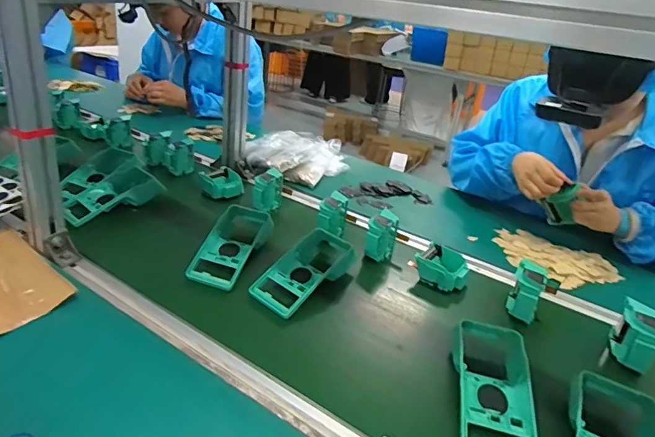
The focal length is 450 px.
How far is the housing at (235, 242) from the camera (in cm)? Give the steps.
Edge pixels: (257, 210), (203, 284)
True size ≈ 15.9 cm
Apparent size = √((257 − 203)² + (284 − 210)²) = 92 px
Distance from the camera = focal length × true size ÷ apparent size = 450 × 15.9 ÷ 92 = 77.8 cm
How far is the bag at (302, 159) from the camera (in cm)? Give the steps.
Edge pixels: (245, 146), (348, 168)
True size ≈ 26.2 cm
Apparent size = √((348 − 245)² + (168 − 146)²) = 105 px
Distance from the camera = focal length × true size ÷ apparent size = 450 × 26.2 ÷ 105 = 112.3 cm
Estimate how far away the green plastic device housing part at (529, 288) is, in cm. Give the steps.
Edge pixels: (536, 263), (517, 320)
True size ≈ 9.2 cm
Apparent size = √((536 − 517)² + (320 − 263)²) = 60 px
Distance from the camera = focal length × true size ÷ apparent size = 450 × 9.2 ÷ 60 = 69.0 cm
